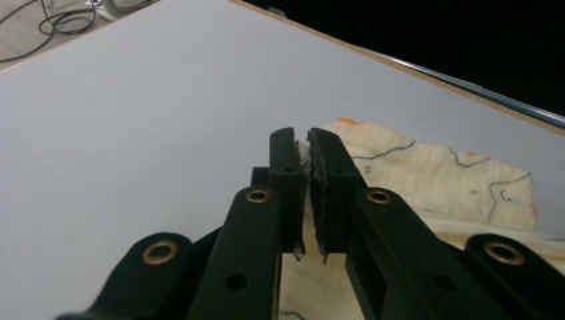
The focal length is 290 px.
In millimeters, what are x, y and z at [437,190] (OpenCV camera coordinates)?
(96, 19, 179)

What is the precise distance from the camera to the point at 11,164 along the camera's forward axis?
19.9 centimetres

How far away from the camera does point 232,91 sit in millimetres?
249

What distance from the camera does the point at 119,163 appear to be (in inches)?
7.93

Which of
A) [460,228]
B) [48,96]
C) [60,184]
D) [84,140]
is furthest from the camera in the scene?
[48,96]

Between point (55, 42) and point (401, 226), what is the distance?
74.58 inches

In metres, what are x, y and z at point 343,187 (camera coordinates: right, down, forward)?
(0.017, 0.008, 0.081)

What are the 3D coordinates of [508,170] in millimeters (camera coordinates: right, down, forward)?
(146, 6, 186)

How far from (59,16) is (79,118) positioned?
187.5cm

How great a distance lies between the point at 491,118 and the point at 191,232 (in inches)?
9.74

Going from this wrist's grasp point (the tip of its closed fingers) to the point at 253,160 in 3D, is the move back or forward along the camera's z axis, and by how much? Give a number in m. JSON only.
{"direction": "forward", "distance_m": 0.094}

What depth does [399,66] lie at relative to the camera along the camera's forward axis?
0.911 ft

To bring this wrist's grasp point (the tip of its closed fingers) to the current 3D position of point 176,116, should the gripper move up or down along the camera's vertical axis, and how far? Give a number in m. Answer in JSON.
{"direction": "up", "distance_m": 0.036}

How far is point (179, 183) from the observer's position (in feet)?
0.633

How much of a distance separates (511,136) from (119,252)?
11.32 inches

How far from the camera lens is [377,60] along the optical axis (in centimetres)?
28.2

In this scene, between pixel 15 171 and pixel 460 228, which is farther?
pixel 15 171

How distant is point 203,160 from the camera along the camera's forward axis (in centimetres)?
20.4

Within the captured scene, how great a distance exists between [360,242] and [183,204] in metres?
0.136

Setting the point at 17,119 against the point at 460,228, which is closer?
the point at 460,228

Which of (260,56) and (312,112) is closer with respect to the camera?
(312,112)

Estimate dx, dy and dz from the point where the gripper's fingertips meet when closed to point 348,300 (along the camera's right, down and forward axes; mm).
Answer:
(24, 70, 37)

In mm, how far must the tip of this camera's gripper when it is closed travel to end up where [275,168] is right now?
31

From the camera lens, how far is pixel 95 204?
0.597 ft

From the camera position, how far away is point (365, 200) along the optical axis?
7.4cm

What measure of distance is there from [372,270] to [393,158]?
0.407ft

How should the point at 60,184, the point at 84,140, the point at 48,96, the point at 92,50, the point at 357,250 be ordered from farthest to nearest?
1. the point at 92,50
2. the point at 48,96
3. the point at 84,140
4. the point at 60,184
5. the point at 357,250
